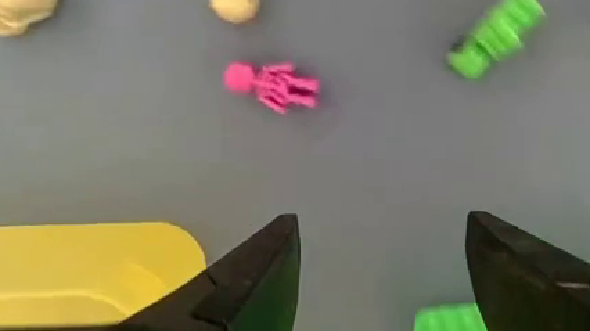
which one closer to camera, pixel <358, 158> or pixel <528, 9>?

pixel <528, 9>

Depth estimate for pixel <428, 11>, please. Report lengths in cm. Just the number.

16

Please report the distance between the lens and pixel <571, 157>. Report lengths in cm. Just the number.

17

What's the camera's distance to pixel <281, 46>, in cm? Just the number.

17

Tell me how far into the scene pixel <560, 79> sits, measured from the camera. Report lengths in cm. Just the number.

16

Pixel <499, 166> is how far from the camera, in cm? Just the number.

17

